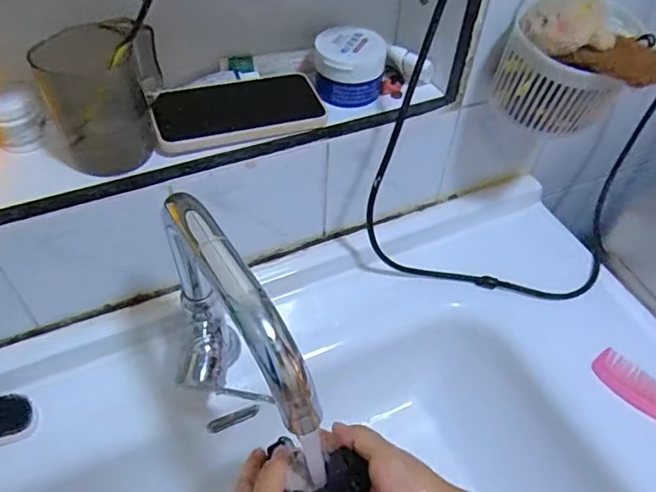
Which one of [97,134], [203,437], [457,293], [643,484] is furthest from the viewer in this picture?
[457,293]

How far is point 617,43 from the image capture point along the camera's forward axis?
434 mm

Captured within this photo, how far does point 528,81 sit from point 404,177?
16.5 cm

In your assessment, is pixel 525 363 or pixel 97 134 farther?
pixel 525 363

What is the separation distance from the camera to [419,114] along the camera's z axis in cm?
53.7

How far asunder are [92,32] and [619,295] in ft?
1.939

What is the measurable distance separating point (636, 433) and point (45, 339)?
0.568 meters

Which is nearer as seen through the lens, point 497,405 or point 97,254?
point 97,254

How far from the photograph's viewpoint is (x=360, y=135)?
0.517 m

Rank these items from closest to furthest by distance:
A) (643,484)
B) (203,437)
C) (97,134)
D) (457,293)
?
(97,134) → (643,484) → (203,437) → (457,293)

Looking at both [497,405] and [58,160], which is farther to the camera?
[497,405]

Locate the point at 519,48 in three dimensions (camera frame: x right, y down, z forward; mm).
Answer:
(168, -173, 469)

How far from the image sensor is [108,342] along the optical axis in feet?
1.678

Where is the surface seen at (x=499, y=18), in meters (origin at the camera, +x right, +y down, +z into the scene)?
(0.155, -0.206, 0.482)

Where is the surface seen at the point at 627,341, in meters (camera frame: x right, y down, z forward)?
(0.326, 0.104, 0.581)

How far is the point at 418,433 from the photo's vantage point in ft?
2.028

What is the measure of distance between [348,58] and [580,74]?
198mm

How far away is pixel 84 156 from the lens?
0.429 m

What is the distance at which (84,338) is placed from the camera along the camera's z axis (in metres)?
0.511

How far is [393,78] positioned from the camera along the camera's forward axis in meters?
0.548

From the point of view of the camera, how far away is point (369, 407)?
0.646 m

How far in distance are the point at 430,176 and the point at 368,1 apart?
196mm
